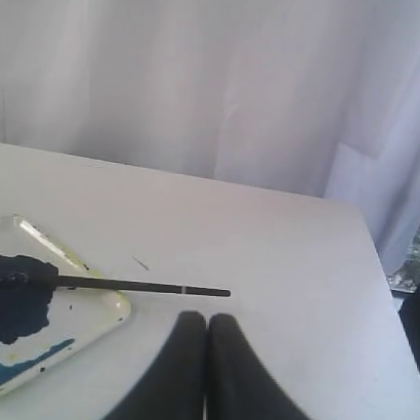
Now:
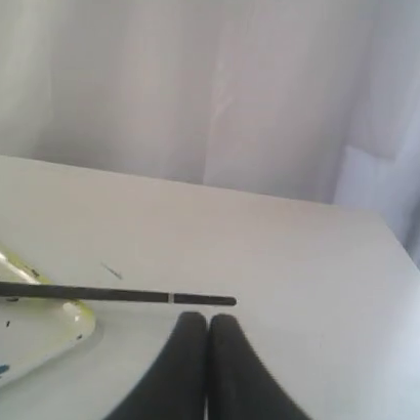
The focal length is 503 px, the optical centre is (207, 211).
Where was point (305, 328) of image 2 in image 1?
[283, 313]
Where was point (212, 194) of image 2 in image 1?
[221, 188]
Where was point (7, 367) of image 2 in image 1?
[73, 340]
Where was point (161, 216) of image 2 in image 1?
[179, 212]
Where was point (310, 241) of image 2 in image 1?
[298, 235]
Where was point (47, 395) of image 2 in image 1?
[101, 361]
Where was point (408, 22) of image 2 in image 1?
[393, 49]
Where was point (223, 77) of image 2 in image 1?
[234, 90]
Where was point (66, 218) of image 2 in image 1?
[104, 215]
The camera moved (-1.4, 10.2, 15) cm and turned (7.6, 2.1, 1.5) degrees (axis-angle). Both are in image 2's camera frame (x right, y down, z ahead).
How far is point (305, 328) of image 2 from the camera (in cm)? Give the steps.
Same point in image 1: (283, 313)
Lens distortion: small
Without the rotation = (283, 313) rotated by (-7.6, -2.1, -1.5) degrees = (270, 382)
Parallax in y = 382 - 328 = 54 px
Pixels from centre = 382 - 211 = 171 px
Depth = (focal length × move down - pixels from centre × move ahead) / parallax = (503 × 10.2 - 171 × 15) / 54 = (5130.6 - 2565) / 54 = 2565.6 / 54 = 47.5 cm
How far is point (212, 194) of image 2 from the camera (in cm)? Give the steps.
Same point in image 1: (221, 188)
Lens distortion: small
Without the rotation = (221, 188) rotated by (-7.6, -2.1, -1.5) degrees = (203, 255)
Parallax in y = 255 - 194 = 61 px
Pixels from centre = 255 - 211 = 44 px
Depth = (focal length × move down - pixels from centre × move ahead) / parallax = (503 × 10.2 - 44 × 15) / 61 = (5130.6 - 660) / 61 = 4470.6 / 61 = 73.3 cm
